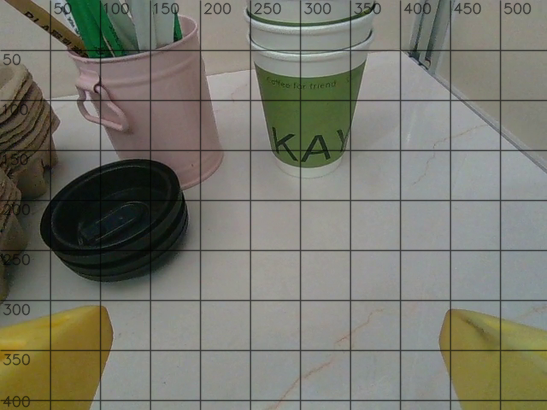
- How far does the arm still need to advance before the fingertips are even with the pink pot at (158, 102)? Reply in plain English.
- About 17.1cm.
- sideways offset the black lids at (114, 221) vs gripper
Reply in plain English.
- 11.1cm to the left, roughly.
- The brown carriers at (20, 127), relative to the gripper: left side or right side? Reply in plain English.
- Left!
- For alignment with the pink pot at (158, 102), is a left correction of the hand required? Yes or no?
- yes
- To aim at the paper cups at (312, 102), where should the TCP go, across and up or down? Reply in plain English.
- You'd go 2.5cm to the right and 3.1cm up.
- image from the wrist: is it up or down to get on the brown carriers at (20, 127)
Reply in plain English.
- Move up in the image.
